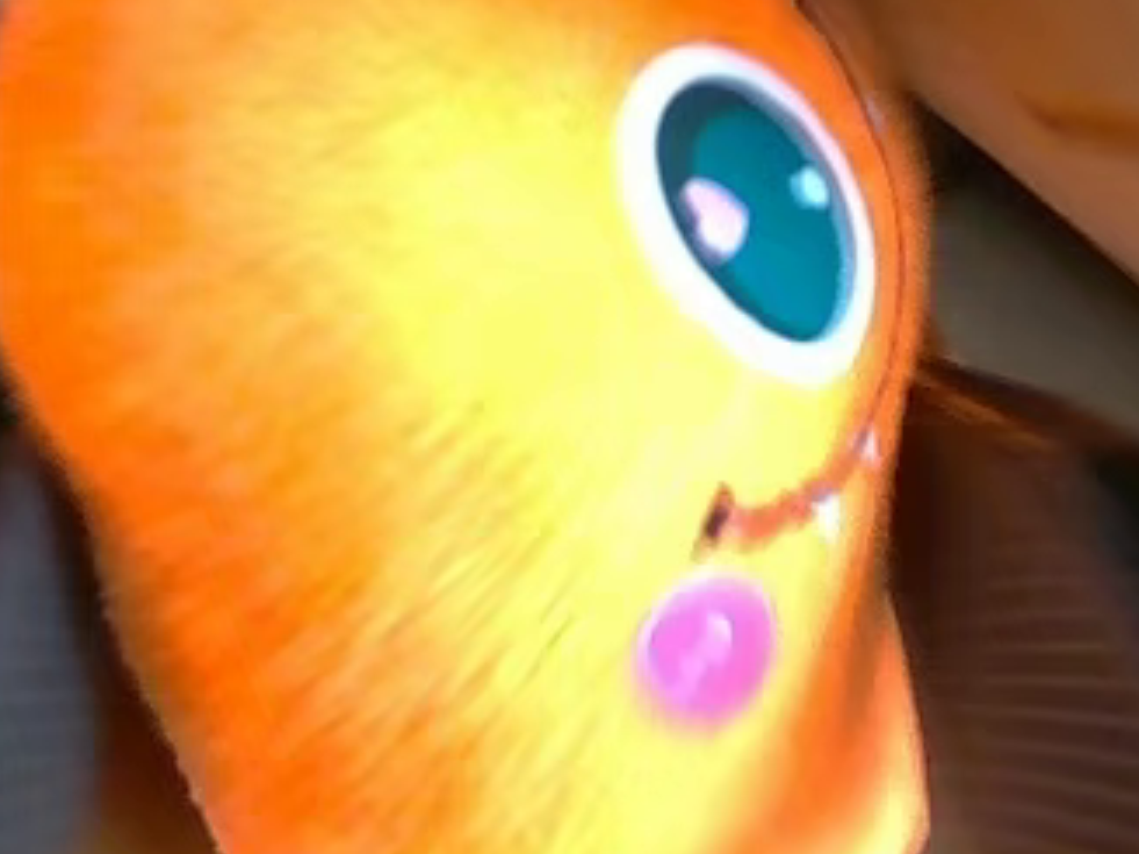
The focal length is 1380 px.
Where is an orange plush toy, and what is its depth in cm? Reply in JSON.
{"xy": [465, 433], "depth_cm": 7.3}
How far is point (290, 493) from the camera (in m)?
0.075
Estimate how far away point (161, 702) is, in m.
0.079
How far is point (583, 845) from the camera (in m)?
0.080
